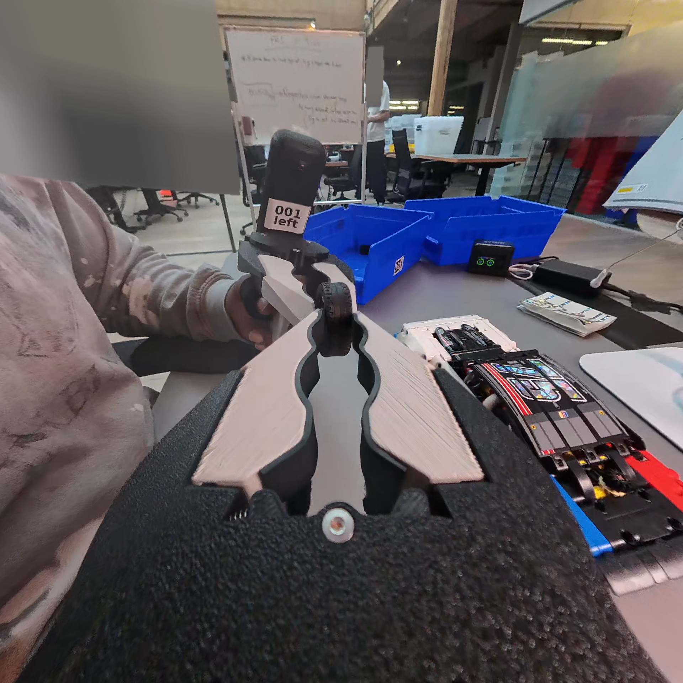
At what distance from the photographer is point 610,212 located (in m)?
3.904

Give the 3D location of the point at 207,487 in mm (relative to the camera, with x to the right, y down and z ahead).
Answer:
(-29, 32, 62)

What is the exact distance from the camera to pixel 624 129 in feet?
11.237

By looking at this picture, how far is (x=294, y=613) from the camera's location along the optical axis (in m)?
0.042

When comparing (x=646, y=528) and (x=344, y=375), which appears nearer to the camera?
(x=646, y=528)

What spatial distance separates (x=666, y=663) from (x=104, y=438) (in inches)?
14.71

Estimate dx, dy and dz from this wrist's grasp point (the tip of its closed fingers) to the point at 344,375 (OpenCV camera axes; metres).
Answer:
(0.004, 0.054, 0.188)

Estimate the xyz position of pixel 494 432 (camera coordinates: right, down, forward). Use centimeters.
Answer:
(4.0, 2.3, 7.4)

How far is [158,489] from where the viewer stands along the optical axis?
6.1 cm

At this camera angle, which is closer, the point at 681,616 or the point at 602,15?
the point at 681,616

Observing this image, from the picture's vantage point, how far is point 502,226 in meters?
0.598

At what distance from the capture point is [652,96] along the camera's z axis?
10.266 feet

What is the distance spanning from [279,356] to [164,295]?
12.56 inches

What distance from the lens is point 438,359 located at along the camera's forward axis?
287mm

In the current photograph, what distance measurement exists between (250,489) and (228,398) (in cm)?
2.9

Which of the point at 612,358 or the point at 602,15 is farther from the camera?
the point at 602,15

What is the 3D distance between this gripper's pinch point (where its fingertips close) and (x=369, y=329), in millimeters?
39

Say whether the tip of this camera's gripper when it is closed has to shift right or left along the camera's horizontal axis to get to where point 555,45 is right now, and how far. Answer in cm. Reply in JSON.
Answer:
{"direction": "right", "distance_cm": 309.0}

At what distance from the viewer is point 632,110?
3.323 metres

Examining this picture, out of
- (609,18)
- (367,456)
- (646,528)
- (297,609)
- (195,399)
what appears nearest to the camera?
(297,609)

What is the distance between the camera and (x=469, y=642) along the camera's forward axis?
0.039 m

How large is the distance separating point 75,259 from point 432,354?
387mm

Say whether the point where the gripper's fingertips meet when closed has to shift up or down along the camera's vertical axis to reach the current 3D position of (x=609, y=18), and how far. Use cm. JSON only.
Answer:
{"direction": "up", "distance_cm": 392.8}

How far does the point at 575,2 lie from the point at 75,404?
6355mm

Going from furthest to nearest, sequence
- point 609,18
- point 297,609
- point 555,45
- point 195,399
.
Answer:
point 555,45
point 609,18
point 195,399
point 297,609

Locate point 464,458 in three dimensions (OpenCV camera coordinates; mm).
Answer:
(29, 28, 68)

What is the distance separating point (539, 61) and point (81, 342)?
21.666 feet
